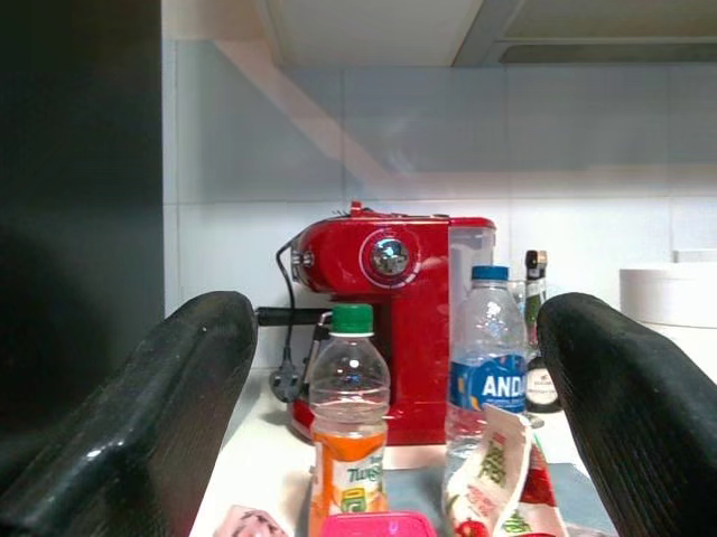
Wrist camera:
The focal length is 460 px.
The real-world distance between the juice bottle located at (350, 431) and the coffee machine located at (392, 326) is approximately 0.255 m.
The depth at the juice bottle located at (350, 431) is 0.309 m.
Of the spot at pixel (232, 59) and the coffee machine located at (392, 326), the one farther from the camera is the spot at pixel (232, 59).
From the camera's viewpoint, the closer of the spot at pixel (341, 357) and the spot at pixel (699, 142) is the spot at pixel (341, 357).
The camera's distance to the spot at pixel (461, 501) comes out to 0.312 m.
